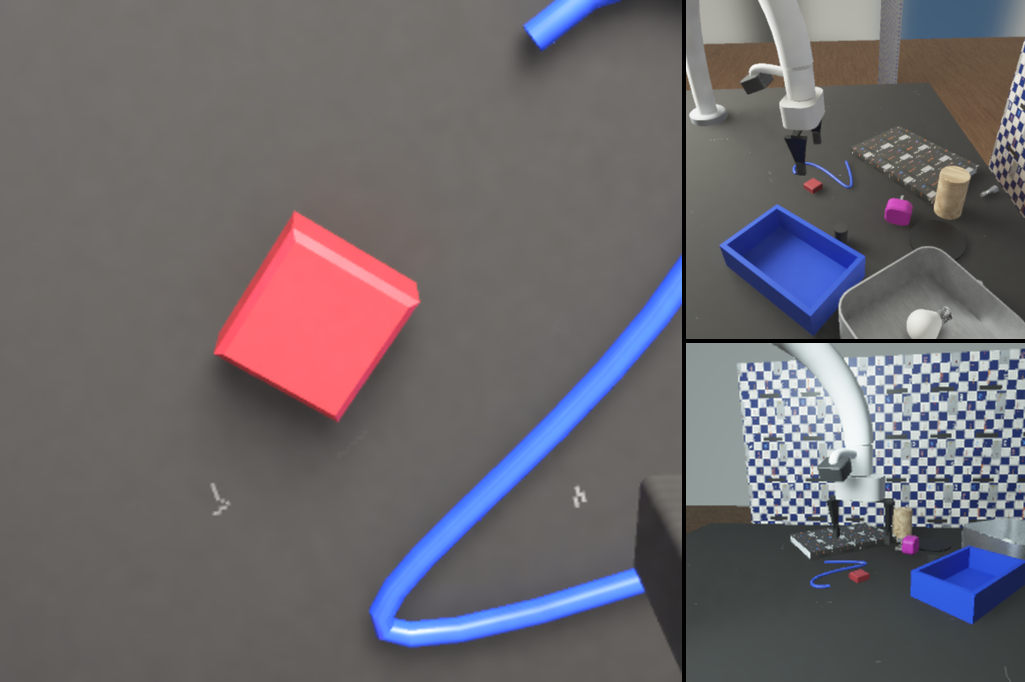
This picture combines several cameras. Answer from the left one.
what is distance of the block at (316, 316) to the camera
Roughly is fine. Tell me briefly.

20 cm from the camera.

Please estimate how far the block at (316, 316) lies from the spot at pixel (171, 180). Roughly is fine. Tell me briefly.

Just about 4 cm.

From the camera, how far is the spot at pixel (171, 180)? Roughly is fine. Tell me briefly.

Maybe 20 cm.

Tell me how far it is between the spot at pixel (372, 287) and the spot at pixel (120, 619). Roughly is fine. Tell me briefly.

roughly 9 cm

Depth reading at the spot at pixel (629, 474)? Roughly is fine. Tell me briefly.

22 cm or so.

